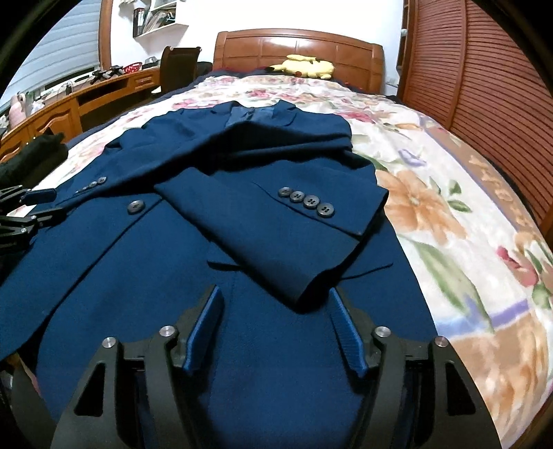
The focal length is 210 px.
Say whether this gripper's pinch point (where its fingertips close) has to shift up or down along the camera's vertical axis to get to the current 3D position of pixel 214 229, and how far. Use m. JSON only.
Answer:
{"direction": "up", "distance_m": 0.038}

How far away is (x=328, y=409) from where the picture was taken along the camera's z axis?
0.07 metres

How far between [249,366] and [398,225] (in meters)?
0.16

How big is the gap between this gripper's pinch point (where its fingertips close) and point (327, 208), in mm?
62

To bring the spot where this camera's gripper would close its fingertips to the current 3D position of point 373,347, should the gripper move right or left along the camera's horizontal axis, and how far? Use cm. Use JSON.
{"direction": "right", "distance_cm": 3.3}

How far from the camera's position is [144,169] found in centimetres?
17.6

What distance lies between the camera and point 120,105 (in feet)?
3.42

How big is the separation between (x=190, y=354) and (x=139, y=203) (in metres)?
0.15

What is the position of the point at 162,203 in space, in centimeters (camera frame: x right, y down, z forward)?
(-9.4, -2.3, 16.5)

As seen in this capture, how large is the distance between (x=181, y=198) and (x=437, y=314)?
7.73 inches

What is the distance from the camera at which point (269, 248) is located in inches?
4.53

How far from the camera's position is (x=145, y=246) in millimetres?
130

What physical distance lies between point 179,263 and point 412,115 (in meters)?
0.69

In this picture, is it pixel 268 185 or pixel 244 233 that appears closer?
pixel 244 233

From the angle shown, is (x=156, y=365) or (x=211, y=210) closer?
(x=156, y=365)

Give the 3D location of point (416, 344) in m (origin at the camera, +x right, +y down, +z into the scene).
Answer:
(0.054, 0.043, 0.064)

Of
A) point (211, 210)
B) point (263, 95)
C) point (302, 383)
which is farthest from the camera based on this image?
point (263, 95)

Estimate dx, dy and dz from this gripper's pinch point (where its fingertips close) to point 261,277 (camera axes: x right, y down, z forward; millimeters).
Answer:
(-9, -13, -16)

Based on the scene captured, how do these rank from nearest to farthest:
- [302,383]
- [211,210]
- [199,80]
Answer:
[302,383] → [211,210] → [199,80]

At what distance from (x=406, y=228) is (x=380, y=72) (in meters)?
1.81

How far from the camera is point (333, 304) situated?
0.10 m

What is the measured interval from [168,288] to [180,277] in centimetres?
1.0

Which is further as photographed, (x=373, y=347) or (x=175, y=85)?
(x=175, y=85)

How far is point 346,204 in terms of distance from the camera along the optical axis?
14.4 cm

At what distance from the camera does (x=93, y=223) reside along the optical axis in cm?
13.9

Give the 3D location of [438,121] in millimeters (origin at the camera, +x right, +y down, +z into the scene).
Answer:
(708, -480, 669)

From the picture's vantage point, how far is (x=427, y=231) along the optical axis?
17.0 cm
